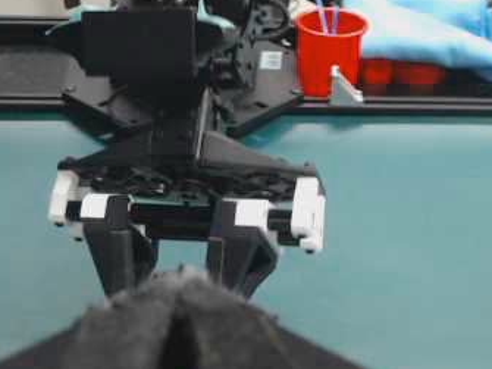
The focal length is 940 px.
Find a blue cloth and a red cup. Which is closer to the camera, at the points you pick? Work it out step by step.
Blue cloth: at (425, 6), depth ≈ 90.4 cm
Red cup: at (331, 49), depth ≈ 79.4 cm
Compare the depths: 79.4 < 90.4
Answer: red cup
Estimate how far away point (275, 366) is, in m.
0.08
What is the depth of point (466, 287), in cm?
59.6
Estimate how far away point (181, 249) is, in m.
0.63
